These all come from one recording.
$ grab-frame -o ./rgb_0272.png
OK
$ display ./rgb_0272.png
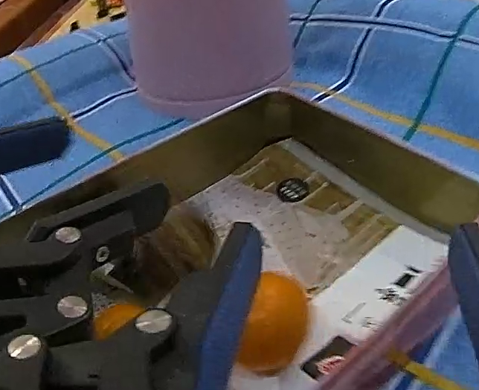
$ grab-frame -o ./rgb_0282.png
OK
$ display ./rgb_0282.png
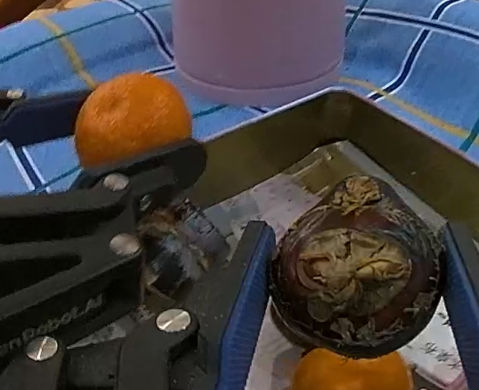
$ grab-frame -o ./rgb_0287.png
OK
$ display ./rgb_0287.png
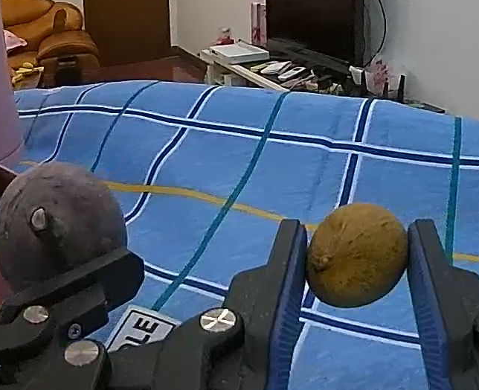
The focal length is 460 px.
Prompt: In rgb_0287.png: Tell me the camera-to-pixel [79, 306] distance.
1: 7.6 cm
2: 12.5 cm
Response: 2

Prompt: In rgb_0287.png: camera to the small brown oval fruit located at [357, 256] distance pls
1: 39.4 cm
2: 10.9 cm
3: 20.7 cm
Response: 2

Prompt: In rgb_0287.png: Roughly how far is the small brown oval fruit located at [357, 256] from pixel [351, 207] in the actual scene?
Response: 1.4 cm.

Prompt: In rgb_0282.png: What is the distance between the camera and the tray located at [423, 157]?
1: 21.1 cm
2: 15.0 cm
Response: 1

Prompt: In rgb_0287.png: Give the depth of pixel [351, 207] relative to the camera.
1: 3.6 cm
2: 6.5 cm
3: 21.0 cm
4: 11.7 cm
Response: 4

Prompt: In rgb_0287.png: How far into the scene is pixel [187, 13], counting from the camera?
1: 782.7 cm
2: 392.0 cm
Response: 2

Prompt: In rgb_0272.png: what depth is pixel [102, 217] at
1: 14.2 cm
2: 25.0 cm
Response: 1

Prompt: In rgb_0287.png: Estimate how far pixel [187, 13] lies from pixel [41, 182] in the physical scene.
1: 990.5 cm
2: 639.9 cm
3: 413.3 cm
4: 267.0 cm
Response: 3

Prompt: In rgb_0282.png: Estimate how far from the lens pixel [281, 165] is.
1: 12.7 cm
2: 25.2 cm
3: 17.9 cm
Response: 2

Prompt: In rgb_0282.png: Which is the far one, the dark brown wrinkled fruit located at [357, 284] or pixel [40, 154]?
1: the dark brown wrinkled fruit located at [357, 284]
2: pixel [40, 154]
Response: 2

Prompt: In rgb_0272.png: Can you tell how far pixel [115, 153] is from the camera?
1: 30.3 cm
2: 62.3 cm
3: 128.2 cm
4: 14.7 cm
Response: 1

